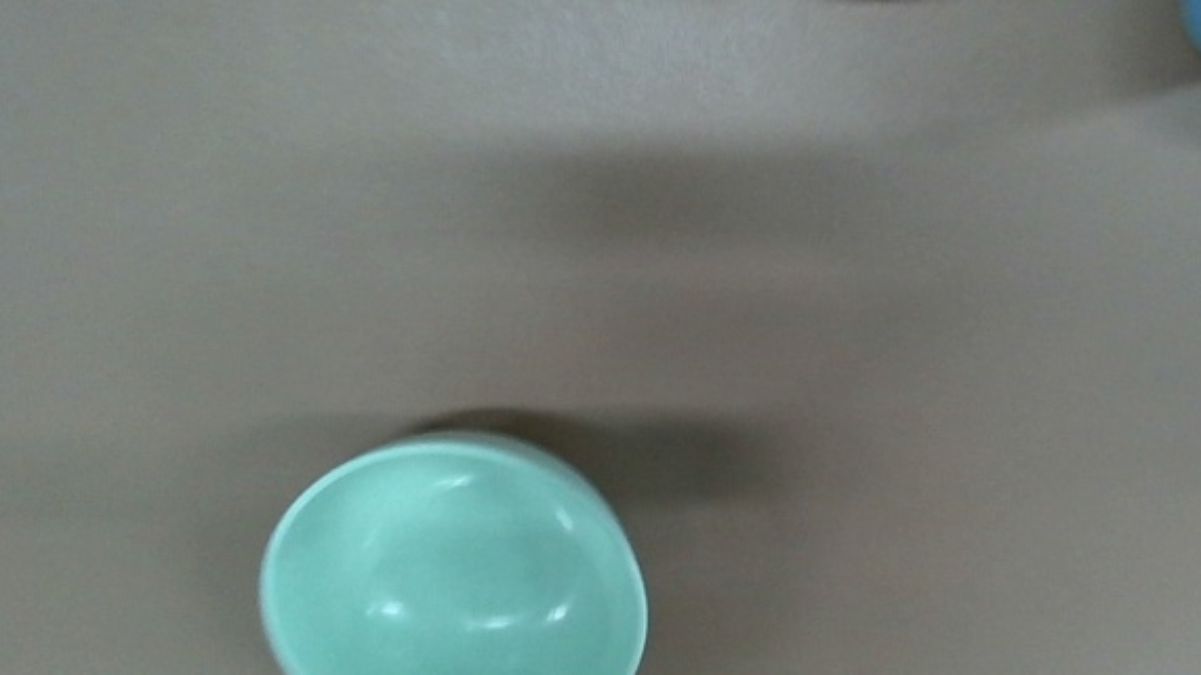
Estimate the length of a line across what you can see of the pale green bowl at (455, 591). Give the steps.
Actual size ≈ 13.5 cm
Opposite edges: (261, 599), (644, 599)
Size in the image = 644 − 261 = 383 px
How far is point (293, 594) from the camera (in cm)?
29.5
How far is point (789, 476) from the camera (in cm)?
32.8
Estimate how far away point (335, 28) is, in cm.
26.0
